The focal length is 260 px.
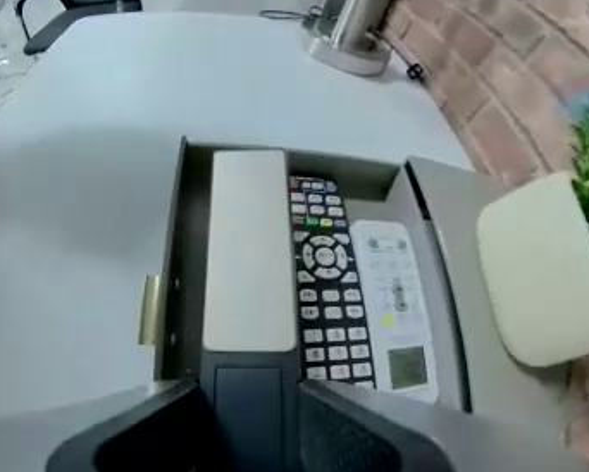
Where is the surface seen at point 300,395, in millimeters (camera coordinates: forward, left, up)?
(92, -4, -62)

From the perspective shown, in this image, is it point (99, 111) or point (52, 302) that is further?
point (99, 111)

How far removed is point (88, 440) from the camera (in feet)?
0.124

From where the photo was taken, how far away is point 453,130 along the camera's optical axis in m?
0.362

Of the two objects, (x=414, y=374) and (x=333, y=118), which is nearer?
(x=414, y=374)

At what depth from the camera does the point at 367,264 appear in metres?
0.177

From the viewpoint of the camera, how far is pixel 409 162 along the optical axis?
0.696ft

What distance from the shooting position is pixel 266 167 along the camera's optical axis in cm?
12.5

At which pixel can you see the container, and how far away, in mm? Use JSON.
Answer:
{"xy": [176, 250], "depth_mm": 145}

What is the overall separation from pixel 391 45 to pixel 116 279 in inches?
25.02

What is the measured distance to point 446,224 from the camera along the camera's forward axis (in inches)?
7.33

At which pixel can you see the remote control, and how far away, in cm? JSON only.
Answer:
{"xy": [250, 257], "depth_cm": 10.9}

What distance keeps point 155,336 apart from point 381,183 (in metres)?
0.208

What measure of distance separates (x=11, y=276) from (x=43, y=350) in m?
0.068

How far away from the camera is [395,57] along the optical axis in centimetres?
45.2

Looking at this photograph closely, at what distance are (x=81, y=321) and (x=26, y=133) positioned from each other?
0.223 meters

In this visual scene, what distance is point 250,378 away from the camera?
94 millimetres

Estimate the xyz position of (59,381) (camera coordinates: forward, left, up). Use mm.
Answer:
(108, 145, -91)

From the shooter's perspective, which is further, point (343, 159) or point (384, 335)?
point (343, 159)
